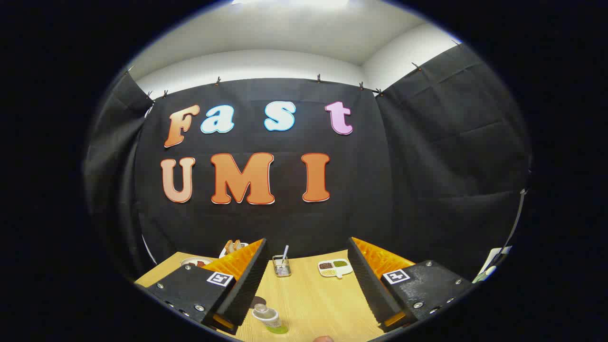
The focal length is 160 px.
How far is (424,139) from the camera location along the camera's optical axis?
0.698 meters

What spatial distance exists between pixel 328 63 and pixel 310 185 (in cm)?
168.6

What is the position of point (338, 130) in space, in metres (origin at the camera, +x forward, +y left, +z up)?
(0.918, -0.187, 0.334)

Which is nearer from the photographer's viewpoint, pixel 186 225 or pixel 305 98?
pixel 186 225

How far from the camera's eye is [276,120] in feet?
2.756

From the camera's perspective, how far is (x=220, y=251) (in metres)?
0.685

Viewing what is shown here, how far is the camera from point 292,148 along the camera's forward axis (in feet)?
2.715

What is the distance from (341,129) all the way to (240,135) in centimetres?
61.2

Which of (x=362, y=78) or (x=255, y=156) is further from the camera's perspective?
(x=362, y=78)

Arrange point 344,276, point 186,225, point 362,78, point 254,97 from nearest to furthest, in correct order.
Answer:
point 344,276, point 186,225, point 254,97, point 362,78

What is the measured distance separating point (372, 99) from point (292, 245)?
134.7 cm

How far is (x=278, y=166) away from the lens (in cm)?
79.1

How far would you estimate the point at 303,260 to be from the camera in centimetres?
71.6

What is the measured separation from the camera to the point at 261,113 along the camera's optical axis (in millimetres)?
829

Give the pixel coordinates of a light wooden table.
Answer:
[313, 304]

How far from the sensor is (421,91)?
2.119 ft

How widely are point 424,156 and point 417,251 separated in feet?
2.093

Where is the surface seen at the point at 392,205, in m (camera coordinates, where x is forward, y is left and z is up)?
(0.896, -0.545, -0.214)
